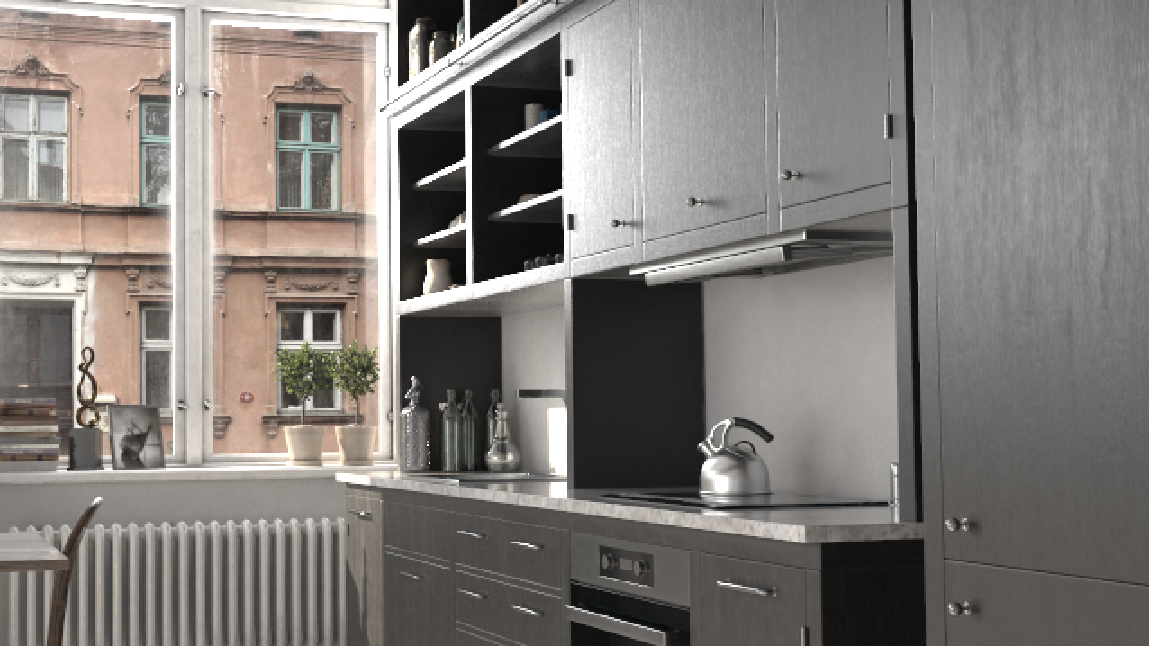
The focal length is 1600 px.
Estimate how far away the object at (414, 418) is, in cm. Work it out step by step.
Edges: (415, 376), (413, 473)
Real size: about 35.3 cm
Size in pixels = sqrt((415 - 413)^2 + (473 - 376)^2) = 97 px
Distance from the camera = focal length * real size / size in pixels = 1600 * 35.3 / 97 = 582.3 cm
